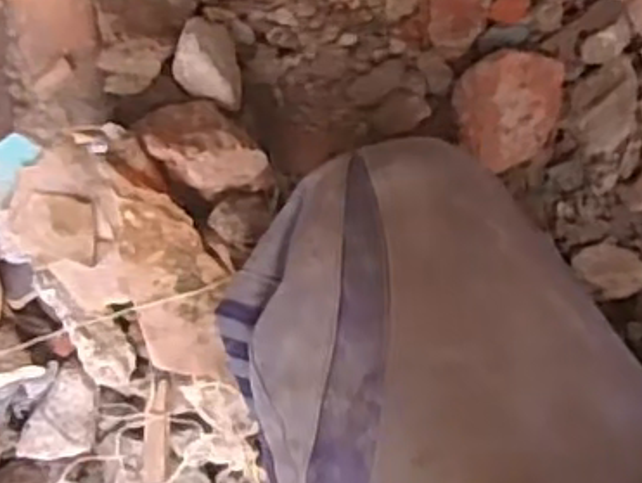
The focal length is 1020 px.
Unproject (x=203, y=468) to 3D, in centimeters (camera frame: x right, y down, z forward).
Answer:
(-7.8, 15.0, 67.9)

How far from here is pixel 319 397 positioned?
0.52 m

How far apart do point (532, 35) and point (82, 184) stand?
291 mm

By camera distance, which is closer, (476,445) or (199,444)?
(476,445)

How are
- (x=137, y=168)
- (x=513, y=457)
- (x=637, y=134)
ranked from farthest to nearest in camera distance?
1. (x=637, y=134)
2. (x=137, y=168)
3. (x=513, y=457)

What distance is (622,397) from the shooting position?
19.98 inches

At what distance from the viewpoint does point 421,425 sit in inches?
19.11

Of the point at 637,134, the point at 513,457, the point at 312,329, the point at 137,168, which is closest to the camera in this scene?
the point at 513,457

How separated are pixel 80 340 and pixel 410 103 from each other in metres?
0.26

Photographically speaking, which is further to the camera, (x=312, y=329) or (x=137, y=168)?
(x=137, y=168)

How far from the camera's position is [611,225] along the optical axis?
0.68 metres

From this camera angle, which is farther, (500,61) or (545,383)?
(500,61)

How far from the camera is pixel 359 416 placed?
498 mm

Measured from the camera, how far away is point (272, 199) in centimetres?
63.1

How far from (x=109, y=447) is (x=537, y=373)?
0.32 meters

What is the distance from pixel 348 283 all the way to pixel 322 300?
1.6 centimetres

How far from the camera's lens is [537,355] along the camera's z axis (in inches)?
19.87

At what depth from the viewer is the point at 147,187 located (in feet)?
1.95

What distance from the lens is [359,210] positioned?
0.54 metres

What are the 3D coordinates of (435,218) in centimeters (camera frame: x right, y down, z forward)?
(5.8, -1.2, 52.7)

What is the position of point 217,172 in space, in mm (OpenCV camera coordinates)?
(-62, -41, 604)

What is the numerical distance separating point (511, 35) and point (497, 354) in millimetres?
225

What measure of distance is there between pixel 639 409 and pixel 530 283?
0.261 ft
